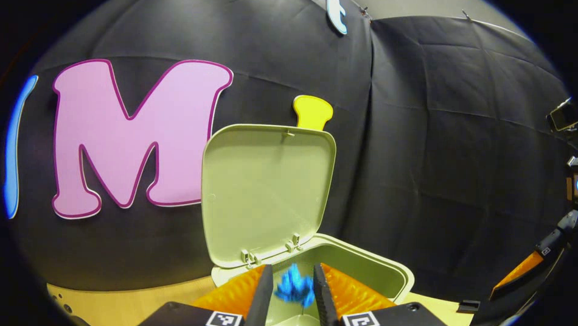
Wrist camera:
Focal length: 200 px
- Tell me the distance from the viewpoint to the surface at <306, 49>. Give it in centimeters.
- 43.7 centimeters
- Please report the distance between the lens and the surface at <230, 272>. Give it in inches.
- 8.3 inches
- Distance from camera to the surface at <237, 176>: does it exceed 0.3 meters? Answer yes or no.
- no
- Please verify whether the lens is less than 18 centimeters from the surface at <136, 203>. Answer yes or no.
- no
